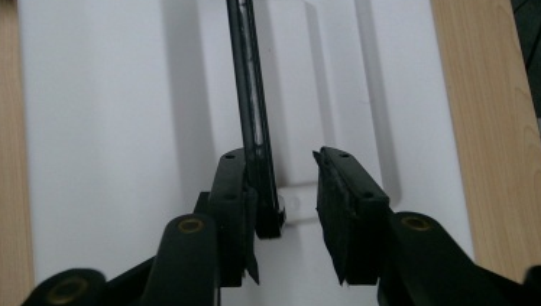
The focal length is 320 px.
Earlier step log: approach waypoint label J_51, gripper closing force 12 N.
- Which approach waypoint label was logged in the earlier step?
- Waypoint J_51.
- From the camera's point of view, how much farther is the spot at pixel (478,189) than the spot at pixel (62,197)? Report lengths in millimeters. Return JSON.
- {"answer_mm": 193}
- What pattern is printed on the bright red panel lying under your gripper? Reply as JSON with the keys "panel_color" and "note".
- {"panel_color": "white", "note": "The panel under the gripper is white, not red, and no printed pattern is visible on it."}
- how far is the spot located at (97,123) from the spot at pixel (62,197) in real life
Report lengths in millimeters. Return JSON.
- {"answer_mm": 35}
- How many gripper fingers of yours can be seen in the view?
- Two gripper fingers can be seen.
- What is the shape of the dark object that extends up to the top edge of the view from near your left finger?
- It is long, thin and straight, like a bar.
